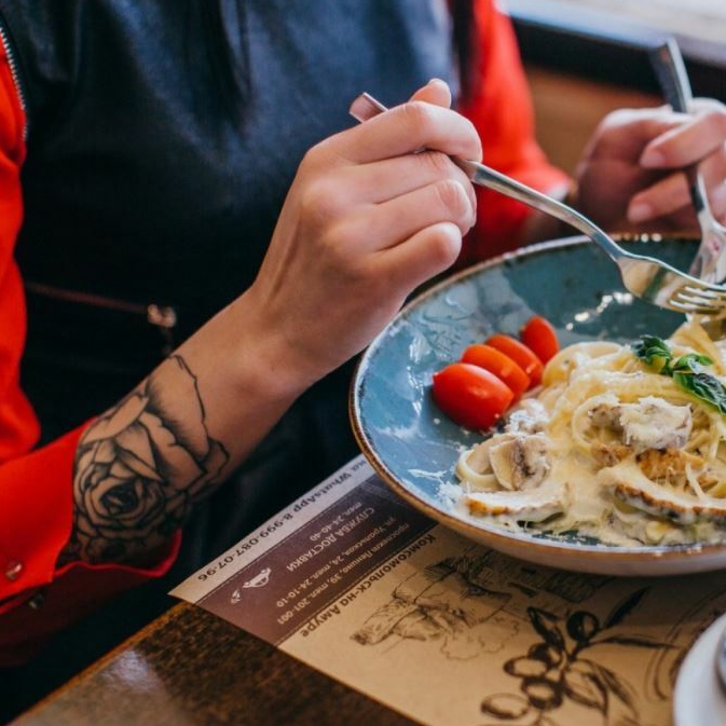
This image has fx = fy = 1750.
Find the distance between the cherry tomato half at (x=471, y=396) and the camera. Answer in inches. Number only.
29.6
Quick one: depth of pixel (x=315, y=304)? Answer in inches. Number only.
27.6
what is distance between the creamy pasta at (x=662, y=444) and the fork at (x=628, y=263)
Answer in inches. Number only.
4.9
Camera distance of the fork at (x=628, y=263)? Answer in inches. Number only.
30.9
